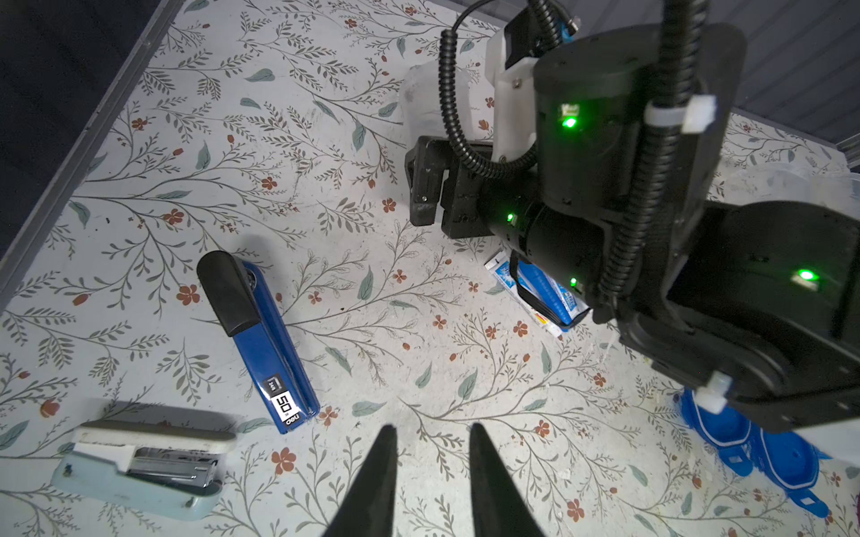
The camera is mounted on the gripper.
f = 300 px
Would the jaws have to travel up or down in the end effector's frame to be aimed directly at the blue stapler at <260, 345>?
down

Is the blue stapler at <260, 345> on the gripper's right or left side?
left

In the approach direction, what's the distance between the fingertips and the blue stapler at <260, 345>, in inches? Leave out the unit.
4.8

